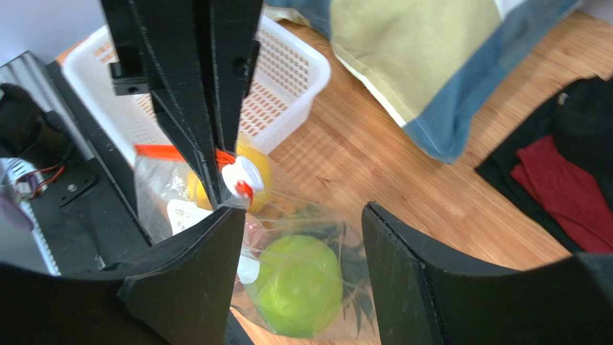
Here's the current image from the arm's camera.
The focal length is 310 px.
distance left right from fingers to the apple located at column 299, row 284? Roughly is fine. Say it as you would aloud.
two millimetres to the left

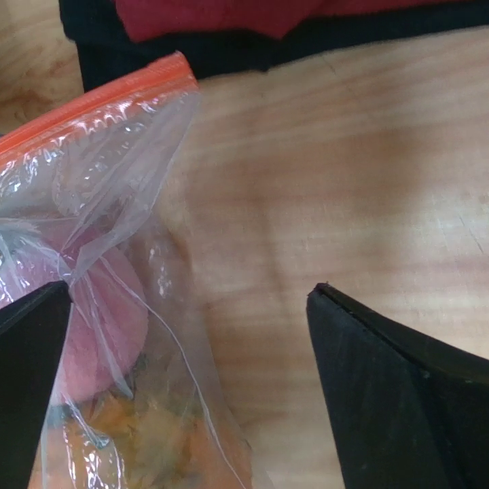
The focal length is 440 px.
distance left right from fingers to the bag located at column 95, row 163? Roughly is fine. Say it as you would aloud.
thirty-six millimetres to the left

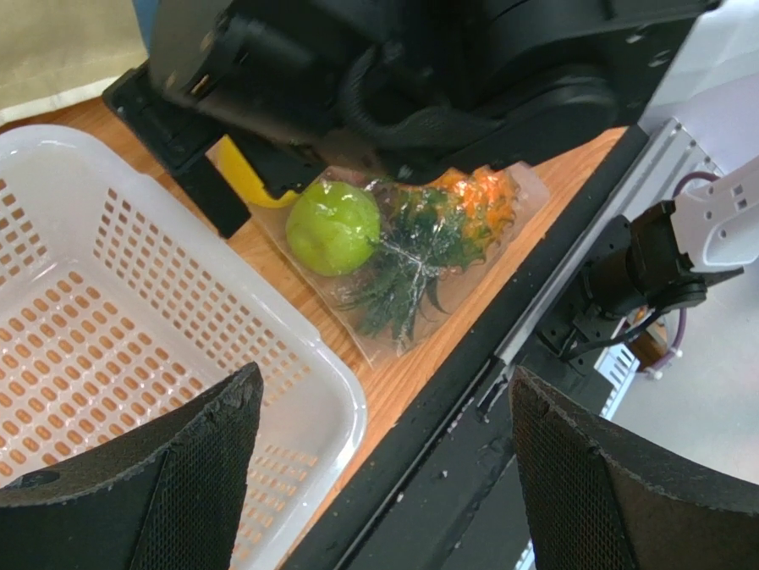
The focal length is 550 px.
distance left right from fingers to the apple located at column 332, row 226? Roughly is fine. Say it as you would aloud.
forty-two millimetres to the left

